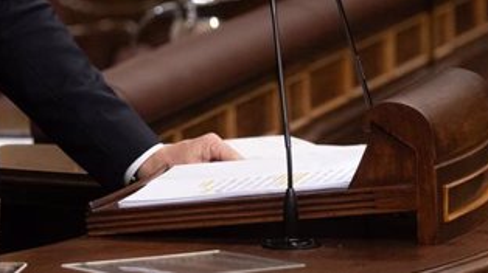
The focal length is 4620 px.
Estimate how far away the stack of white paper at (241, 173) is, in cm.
500.4
